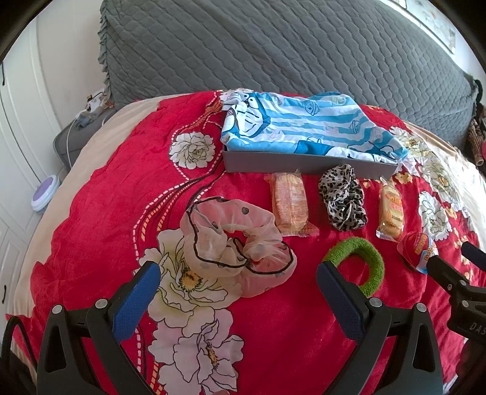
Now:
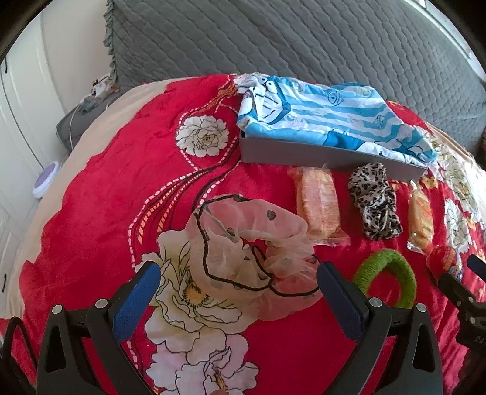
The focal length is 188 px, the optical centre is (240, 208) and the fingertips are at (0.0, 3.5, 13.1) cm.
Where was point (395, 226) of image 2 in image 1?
[360, 217]
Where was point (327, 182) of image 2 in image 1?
[297, 184]
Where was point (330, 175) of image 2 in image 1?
[300, 178]
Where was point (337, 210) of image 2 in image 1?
[305, 206]
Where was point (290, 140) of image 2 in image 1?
[265, 151]
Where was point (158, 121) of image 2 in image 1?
[152, 137]
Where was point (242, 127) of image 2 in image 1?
[224, 142]
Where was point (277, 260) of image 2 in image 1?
[252, 246]
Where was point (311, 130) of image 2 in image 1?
[284, 141]
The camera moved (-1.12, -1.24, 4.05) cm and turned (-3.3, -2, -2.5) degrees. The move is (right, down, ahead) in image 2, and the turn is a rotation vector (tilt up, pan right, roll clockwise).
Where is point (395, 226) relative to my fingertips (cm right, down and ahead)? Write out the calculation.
Same point in image 1: (360, 217)
Lens distortion: too large to triangulate
Depth by eye ≈ 14.4 cm
Right of the camera ≈ 15.9 cm
Down from the camera ≈ 1.9 cm
Offset = (right, down, depth) − fingertips = (15.9, 1.9, 14.4) − (0.0, 3.5, 13.1) = (15.9, -1.6, 1.3) cm
Between the fingers? no
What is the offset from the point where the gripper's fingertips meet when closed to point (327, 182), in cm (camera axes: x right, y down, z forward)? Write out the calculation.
Same point in image 1: (297, 184)
Lens distortion: too large to triangulate
Depth by eye ≈ 18.6 cm
Right of the camera ≈ 9.4 cm
Down from the camera ≈ -2.8 cm
Offset = (right, down, depth) − fingertips = (9.4, -2.8, 18.6) − (0.0, 3.5, 13.1) = (9.4, -6.3, 5.5) cm
Between the fingers? no
